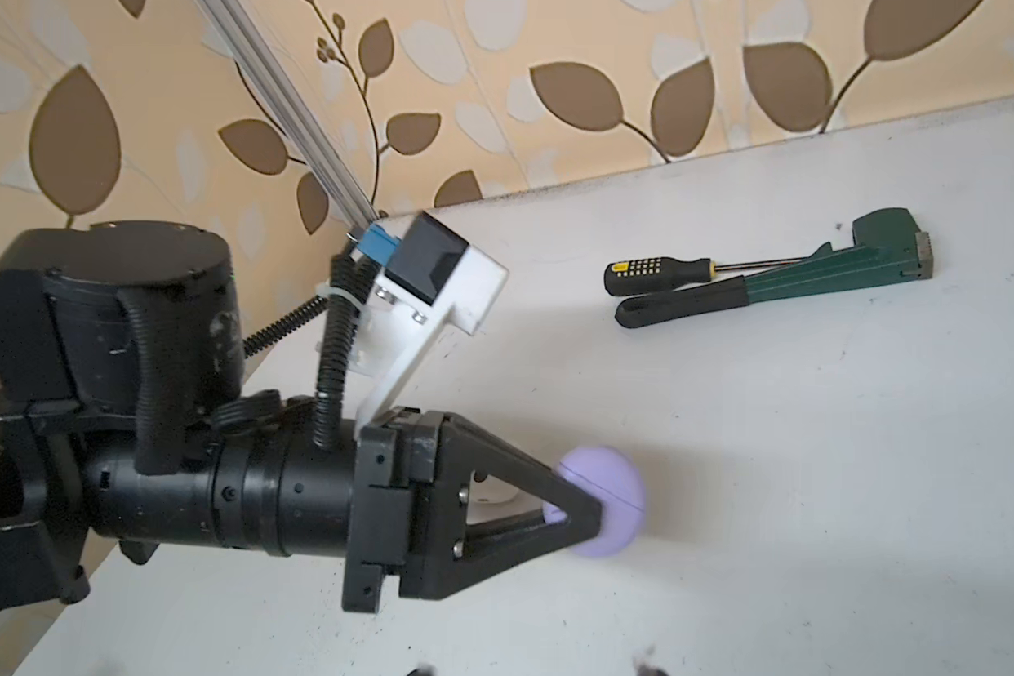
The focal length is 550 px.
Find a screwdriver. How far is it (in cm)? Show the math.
Pixel: (636, 276)
Edges: (604, 280), (786, 258)
Size in the image = √((786 - 604)² + (280 - 258)²) = 183 px
Actual size ≈ 14.7 cm
Distance = focal length · actual size / size in the image = 550 · 14.7 / 183 = 44.2 cm
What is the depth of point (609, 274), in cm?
48.2
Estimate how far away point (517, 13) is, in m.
0.59
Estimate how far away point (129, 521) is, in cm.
21.2
